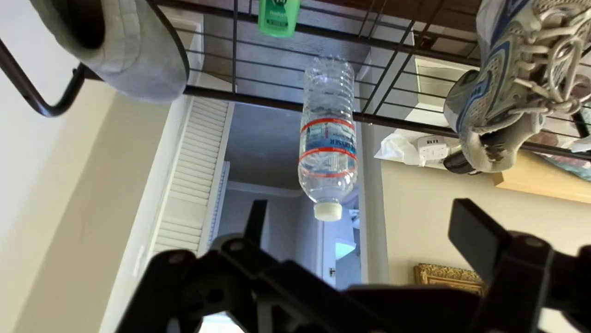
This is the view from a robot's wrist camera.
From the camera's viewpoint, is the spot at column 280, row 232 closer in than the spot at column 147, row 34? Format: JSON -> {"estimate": false}
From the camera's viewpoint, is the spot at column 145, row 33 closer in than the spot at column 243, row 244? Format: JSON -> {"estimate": false}
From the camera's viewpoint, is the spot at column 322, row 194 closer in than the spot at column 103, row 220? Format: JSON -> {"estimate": true}
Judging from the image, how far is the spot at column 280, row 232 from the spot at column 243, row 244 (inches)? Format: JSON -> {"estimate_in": 127.4}
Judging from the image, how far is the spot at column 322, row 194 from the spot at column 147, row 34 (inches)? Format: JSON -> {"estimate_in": 9.2}
